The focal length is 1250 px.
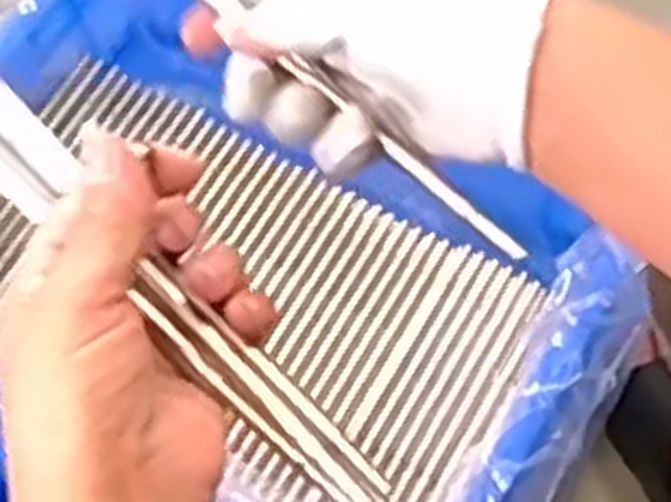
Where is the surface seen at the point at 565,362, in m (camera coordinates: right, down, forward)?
(0.129, 0.062, 0.694)

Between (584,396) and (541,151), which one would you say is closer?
(541,151)

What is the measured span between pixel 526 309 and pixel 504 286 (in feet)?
0.06

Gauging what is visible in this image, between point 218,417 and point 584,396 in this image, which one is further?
point 584,396

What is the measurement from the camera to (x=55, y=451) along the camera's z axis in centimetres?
36.2

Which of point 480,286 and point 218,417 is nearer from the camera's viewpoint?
point 218,417

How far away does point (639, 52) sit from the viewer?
0.38 metres

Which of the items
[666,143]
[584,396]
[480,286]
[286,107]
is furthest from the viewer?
[480,286]

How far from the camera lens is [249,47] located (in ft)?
1.40

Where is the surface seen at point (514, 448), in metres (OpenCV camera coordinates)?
(0.096, 0.106, 0.670)

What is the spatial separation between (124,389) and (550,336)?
1.280ft

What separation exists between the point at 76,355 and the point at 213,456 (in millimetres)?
57

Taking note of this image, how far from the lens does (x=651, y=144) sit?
0.38 metres

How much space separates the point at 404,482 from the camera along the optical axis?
0.74 m

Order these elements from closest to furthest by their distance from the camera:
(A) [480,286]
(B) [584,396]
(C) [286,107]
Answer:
(C) [286,107]
(B) [584,396]
(A) [480,286]

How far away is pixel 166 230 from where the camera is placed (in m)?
0.42

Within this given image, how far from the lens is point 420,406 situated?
2.504ft

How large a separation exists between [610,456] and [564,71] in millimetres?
528

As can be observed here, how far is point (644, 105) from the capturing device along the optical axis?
38.0cm

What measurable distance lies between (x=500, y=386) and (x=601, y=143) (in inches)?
14.92

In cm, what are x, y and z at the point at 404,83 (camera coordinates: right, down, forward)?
(2.3, -5.5, 40.6)

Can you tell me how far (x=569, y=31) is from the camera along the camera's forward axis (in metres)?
0.38
